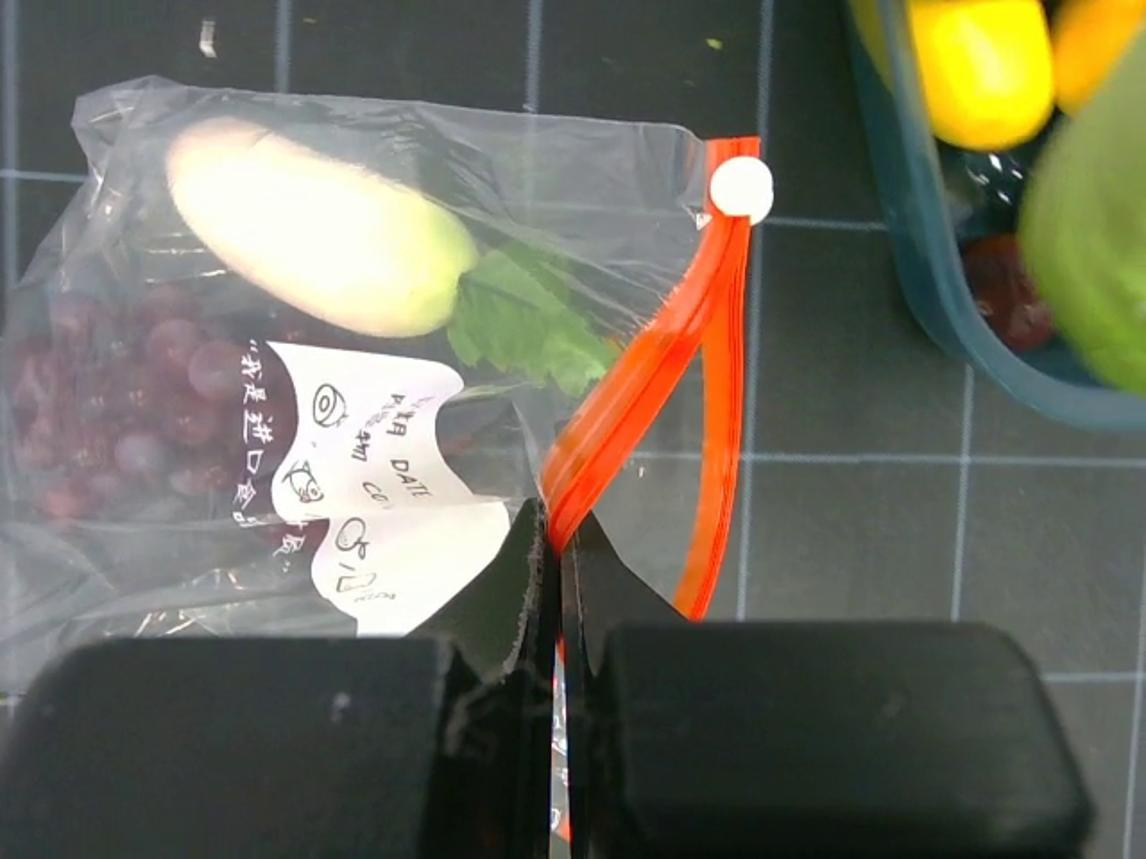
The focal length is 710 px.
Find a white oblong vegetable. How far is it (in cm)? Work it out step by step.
Pixel: (332, 237)
Edge pixels: (166, 163), (455, 294)
Size in pixels = sqrt((455 - 166)^2 + (294 - 163)^2) = 317 px
Physical size: about 12.6 cm
Depth = focal length * physical size / size in pixels = 710 * 12.6 / 317 = 28.2 cm
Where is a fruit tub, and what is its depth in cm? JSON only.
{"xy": [1048, 380], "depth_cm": 25.5}
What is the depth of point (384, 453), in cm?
28.6
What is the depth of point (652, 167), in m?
0.304
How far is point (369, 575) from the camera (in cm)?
28.9
